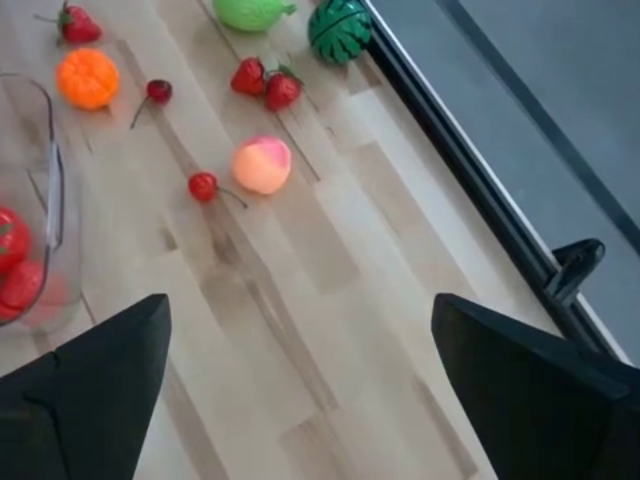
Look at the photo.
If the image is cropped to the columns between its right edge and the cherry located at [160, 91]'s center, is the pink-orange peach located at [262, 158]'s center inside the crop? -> yes
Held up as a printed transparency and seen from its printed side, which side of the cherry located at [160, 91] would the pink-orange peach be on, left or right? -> right
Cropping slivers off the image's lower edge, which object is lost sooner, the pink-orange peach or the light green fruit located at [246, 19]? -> the pink-orange peach
